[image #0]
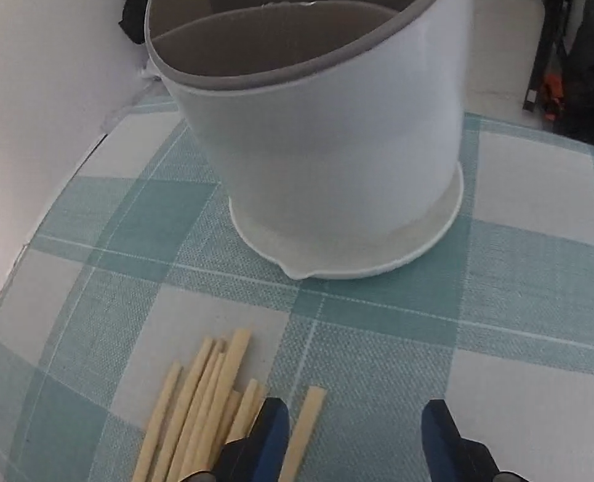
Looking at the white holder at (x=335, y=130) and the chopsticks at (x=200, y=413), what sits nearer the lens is the white holder.
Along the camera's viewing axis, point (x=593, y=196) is 165 mm out.
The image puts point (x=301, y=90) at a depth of 88 mm.
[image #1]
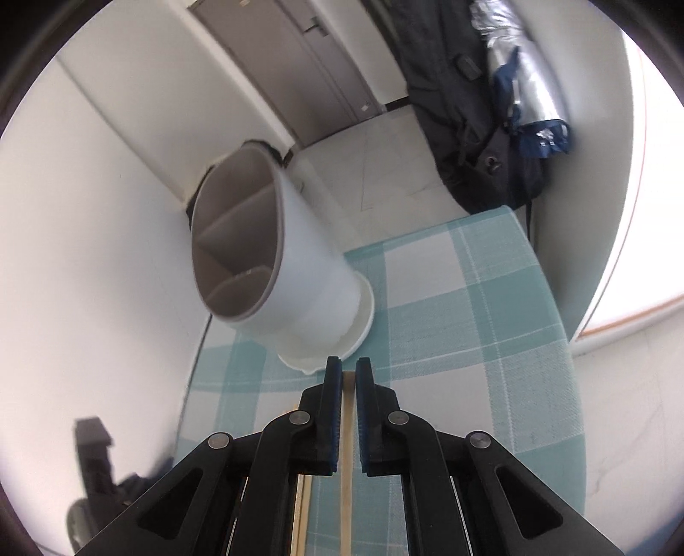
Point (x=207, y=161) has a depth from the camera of 1247 mm.
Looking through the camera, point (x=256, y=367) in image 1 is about 283 mm away.
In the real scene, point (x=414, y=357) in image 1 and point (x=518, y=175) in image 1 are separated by 304 mm, point to point.
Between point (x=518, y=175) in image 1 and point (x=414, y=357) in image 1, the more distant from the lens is point (x=518, y=175) in image 1.
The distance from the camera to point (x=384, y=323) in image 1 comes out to 236 mm.
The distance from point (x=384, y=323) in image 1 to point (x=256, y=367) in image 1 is 158 mm.
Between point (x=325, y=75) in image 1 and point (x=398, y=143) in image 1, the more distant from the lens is point (x=325, y=75) in image 1.
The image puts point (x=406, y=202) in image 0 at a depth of 134 mm.
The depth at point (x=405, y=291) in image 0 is 157 mm.
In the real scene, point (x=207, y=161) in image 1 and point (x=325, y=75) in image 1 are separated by 1270 mm, point to point.
